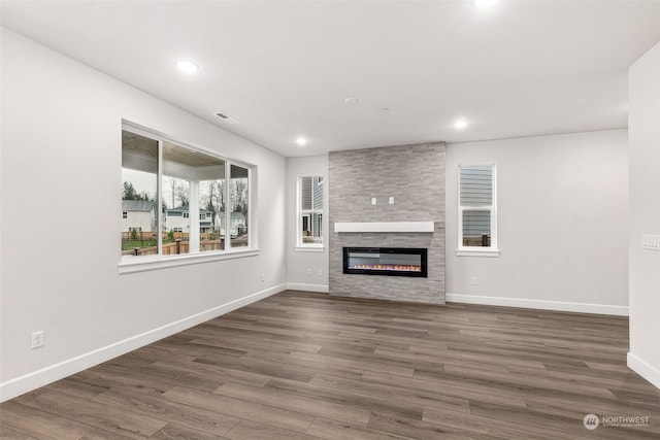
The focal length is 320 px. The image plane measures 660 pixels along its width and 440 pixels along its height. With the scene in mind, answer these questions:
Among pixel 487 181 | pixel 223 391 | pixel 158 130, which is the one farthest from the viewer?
pixel 487 181

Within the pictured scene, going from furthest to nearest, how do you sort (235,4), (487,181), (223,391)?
(487,181), (223,391), (235,4)

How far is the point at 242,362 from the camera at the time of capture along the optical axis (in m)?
2.92

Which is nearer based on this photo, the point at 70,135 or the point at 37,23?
the point at 37,23

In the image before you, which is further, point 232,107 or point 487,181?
point 487,181

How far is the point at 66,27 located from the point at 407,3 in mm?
2379

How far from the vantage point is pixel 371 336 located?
3609 millimetres

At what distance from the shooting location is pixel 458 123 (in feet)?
14.1

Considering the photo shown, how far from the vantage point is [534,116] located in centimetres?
404

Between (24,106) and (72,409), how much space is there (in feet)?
7.26

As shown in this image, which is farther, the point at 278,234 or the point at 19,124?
the point at 278,234

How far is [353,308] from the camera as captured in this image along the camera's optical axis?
192 inches

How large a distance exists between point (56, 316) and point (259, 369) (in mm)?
1683

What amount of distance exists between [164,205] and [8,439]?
244cm

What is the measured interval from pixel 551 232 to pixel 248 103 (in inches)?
186

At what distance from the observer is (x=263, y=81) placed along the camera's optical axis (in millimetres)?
3072

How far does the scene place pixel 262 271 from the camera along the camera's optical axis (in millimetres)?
5512

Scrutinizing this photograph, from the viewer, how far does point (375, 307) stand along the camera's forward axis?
4957 millimetres

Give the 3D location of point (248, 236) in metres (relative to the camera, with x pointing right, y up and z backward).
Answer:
(-1.39, -0.28, -5.37)

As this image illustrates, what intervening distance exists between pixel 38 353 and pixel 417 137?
5.02m

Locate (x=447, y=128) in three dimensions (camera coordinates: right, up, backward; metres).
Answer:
(1.67, 1.31, -4.52)

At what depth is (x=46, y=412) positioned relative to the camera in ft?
6.94

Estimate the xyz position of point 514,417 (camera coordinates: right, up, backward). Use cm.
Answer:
(120, -129, -205)
